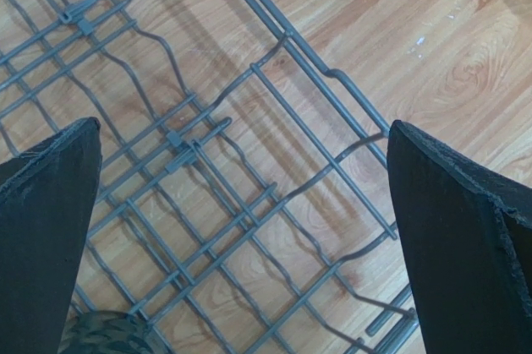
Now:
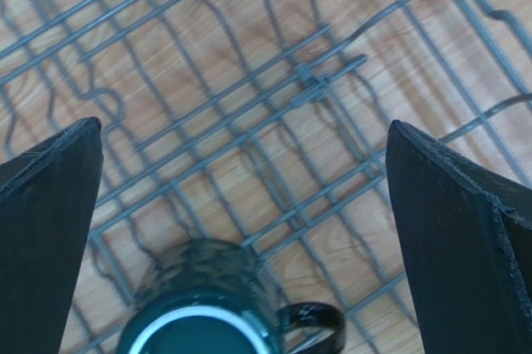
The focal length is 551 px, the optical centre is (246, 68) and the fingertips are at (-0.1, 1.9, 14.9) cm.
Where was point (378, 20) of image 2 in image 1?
[237, 85]
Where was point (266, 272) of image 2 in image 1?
[155, 336]
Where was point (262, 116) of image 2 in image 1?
[139, 184]
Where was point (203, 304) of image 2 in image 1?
out of view
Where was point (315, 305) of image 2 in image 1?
out of view
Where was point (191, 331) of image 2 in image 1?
out of view
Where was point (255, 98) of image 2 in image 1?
[132, 168]
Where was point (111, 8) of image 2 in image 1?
out of view
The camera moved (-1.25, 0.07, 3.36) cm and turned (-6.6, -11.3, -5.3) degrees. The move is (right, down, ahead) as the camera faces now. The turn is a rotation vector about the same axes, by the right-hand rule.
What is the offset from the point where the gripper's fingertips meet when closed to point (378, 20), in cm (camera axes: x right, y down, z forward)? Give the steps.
In image 1: (237, 85)
Lens distortion: small
With the camera's turn undone = (237, 85) rotated by (6.6, 11.3, 5.3) degrees = (348, 25)
Shift in x = 348 - 378 = -30 px
Pixels from centre = 348 - 246 = 102 px
Depth = (focal length × move right - pixels from centre × move ahead) / shift = (551 × (-1.25) - 102 × 3.36) / (-30) = (-688.75 - 342.72) / (-30) = -1031.47 / (-30) = 34.4 cm
Right of the camera = (x - centre x) × depth / focal length = (378 - 246) × 34.4 / 551 = 8.2 cm
Down from the camera = (y - centre y) × depth / focal length = (20 - 68) × 34.4 / 551 = -3.0 cm
Offset = (right, down, depth) - fingertips = (8.2, -3.0, 34.4) - (-0.1, 1.9, 14.9) = (8.3, -4.9, 19.5) cm
Between the fingers? no
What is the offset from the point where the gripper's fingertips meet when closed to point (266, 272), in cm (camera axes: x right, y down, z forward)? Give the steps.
In image 1: (155, 336)
Lens distortion: small
With the camera's turn undone = (155, 336) rotated by (6.6, 11.3, 5.3) degrees = (246, 254)
Shift in x = 246 - 266 = -20 px
Pixels from centre = 246 - 246 = 0 px
Depth = (focal length × move right - pixels from centre × move ahead) / shift = (551 × (-1.25) - 0 × 3.36) / (-20) = (-688.75 - 0) / (-20) = -688.75 / (-20) = 34.4 cm
Right of the camera = (x - centre x) × depth / focal length = (266 - 246) × 34.4 / 551 = 1.2 cm
Down from the camera = (y - centre y) × depth / focal length = (272 - 68) × 34.4 / 551 = 12.7 cm
Offset = (right, down, depth) - fingertips = (1.2, 12.7, 34.4) - (-0.1, 1.9, 14.9) = (1.3, 10.8, 19.5) cm
Between the fingers? no
